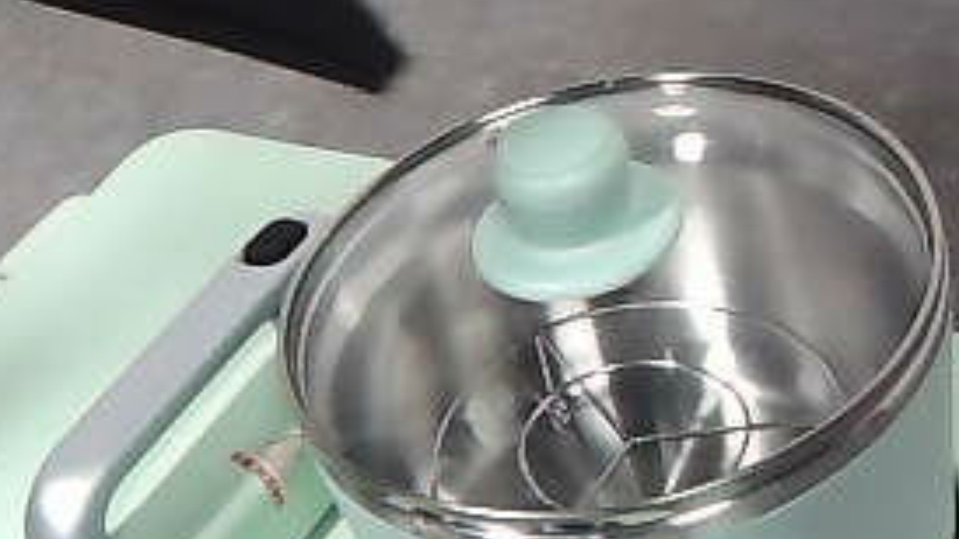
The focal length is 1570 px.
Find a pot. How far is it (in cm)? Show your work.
Position in the image: (621, 341)
Edge pixels: (200, 294), (952, 489)
Size in pixels = √((952 − 200)² + (489 − 294)²) = 777 px
Actual size ≈ 20.6 cm
Depth = focal length × actual size ÷ size in pixels = 1570 × 20.6 ÷ 777 = 41.6 cm
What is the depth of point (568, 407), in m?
0.398
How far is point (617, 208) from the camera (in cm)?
35.1
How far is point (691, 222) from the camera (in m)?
0.402
